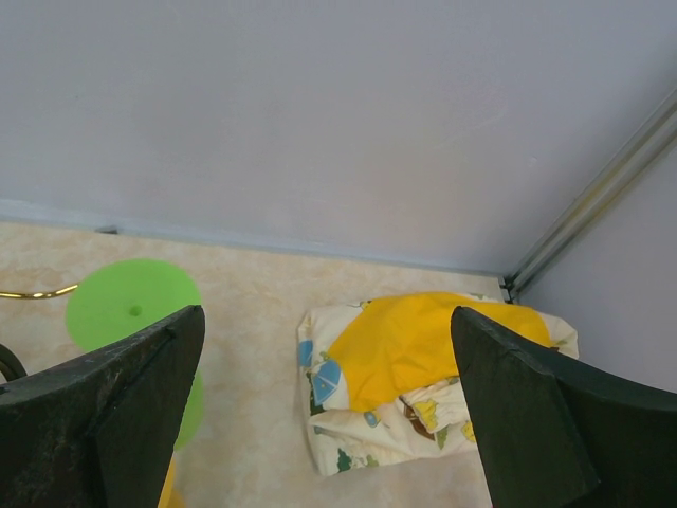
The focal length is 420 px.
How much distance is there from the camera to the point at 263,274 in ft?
1.917

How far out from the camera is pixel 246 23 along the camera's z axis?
1.287ft

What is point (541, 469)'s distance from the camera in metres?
0.087

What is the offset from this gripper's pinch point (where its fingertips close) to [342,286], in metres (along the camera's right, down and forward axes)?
(0.009, 0.022, 0.452)

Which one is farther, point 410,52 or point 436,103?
point 436,103

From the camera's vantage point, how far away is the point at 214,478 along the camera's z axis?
1.380 feet

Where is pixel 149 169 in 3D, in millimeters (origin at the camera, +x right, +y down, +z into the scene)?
(-242, -112, 529)

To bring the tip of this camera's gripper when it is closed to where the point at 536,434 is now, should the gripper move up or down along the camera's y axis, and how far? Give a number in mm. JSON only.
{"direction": "down", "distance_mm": 18}

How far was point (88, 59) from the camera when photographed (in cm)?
41.7

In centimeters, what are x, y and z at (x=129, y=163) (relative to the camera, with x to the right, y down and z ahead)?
(-26.4, -11.8, 51.9)

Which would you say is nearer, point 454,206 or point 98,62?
point 98,62

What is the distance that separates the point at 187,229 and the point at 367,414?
1.190 ft

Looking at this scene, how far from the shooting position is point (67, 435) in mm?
74

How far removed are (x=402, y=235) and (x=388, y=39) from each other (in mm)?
292

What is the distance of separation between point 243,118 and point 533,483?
0.460m

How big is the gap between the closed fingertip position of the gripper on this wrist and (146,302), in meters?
0.156

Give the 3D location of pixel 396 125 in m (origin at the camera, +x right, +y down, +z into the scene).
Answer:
(0.067, -0.153, 0.481)

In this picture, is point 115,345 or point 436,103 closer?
point 115,345

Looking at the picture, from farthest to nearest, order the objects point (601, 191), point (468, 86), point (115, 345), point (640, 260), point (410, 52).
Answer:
point (601, 191), point (640, 260), point (468, 86), point (410, 52), point (115, 345)

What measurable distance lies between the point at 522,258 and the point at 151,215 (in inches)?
22.71

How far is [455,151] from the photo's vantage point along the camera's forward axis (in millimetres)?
511

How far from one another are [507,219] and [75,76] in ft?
1.866

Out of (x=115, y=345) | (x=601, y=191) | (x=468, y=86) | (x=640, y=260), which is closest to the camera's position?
(x=115, y=345)

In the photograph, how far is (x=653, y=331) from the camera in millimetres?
466

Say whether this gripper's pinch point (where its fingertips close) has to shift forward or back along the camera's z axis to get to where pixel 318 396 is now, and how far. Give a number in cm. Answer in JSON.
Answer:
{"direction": "forward", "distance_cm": 28.2}

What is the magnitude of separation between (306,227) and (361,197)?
9.7 cm

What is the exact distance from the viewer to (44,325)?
1.567 feet
